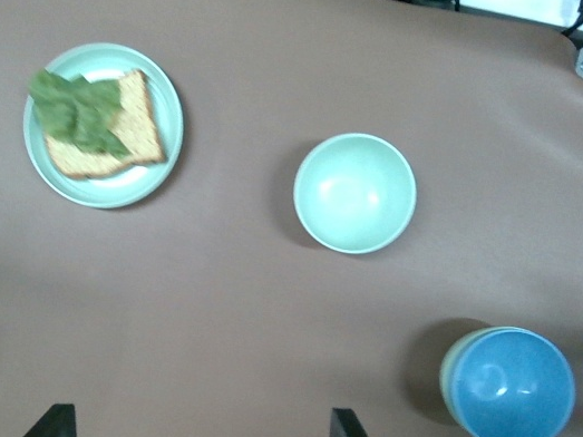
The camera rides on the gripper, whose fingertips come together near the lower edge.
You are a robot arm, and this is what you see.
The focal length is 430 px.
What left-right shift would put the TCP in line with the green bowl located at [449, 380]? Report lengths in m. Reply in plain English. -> To line the gripper up with the green bowl located at [449, 380], it needs to move 0.256 metres to the right.
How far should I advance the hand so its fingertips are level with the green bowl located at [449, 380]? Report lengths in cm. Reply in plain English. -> The along-axis distance from the fingertips to the green bowl located at [449, 380] works out to 31.3 centimetres.
